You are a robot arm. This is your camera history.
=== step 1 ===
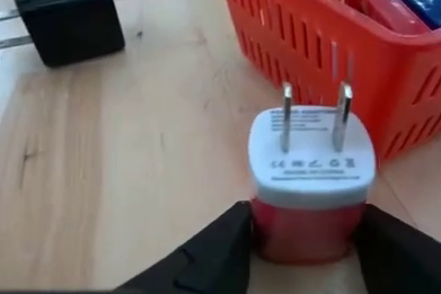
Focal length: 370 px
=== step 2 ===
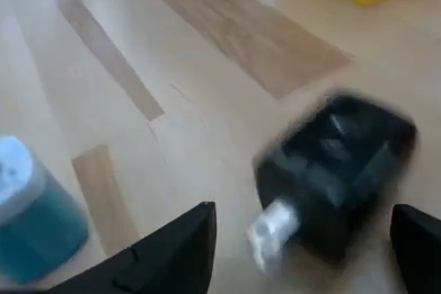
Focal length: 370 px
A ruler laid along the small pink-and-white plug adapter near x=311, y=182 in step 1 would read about 4 centimetres.
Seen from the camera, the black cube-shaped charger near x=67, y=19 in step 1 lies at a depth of 14 centimetres.
